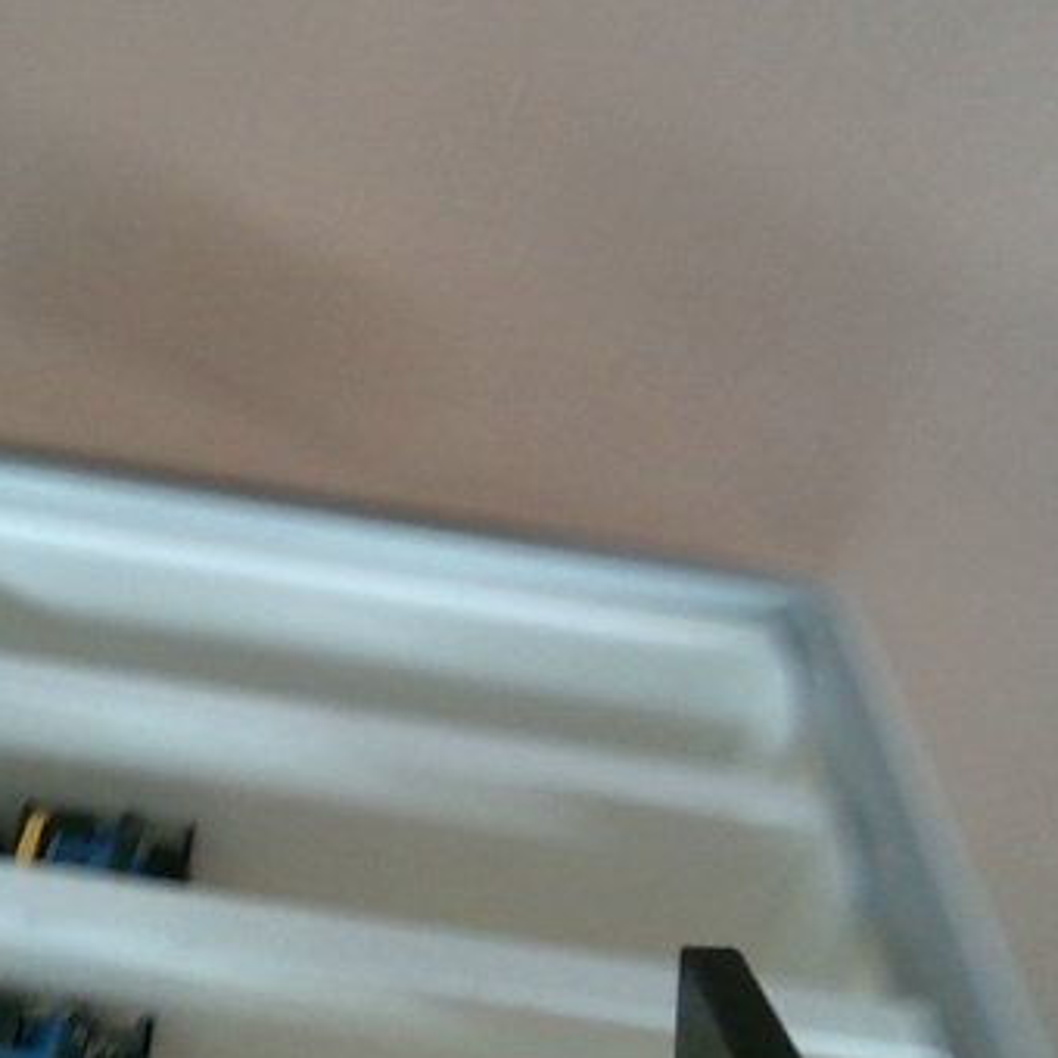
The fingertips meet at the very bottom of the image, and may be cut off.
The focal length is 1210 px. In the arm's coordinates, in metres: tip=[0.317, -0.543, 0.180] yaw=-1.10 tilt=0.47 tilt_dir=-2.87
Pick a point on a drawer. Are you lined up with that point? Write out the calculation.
Drawer: pixel (325, 922)
Spot straight below the gripper: (426, 427)
Error right in the picture ~ -0.007 m
Error up in the picture ~ -0.027 m
Picture right, in the arm's axes = (cos(yaw), sin(yaw)) = (cos(-1.10), sin(-1.10)) = (0.454, -0.891)
Picture up, in the arm's axes = (-sin(yaw), cos(yaw)) = (0.891, 0.454)
Move = error right * picture right + error up * picture up = -0.007 * (0.454, -0.891) + (-0.027) * (0.891, 0.454) = (-0.027, -0.006) m
New position = tip + move = (0.317, -0.543) + (-0.027, -0.006) = (0.290, -0.549) m
Length of the move = sqrt((-0.027)**2 + (-0.006)**2) = 0.028 m
Lined up (within 0.02 m)? 0.028 >= 0.02, so no
